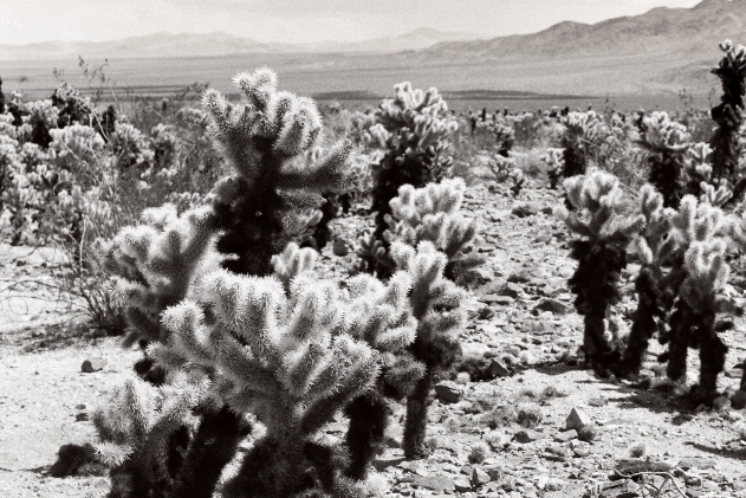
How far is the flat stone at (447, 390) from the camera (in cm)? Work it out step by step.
Edges: (434, 392), (463, 392)
True size ≈ 19.4 cm
Size in pixels = 463 − 434 = 29 px
Focal length ≈ 1130 px
Depth = focal length × true size ÷ size in pixels = 1130 × 19.4 ÷ 29 = 755.9 cm
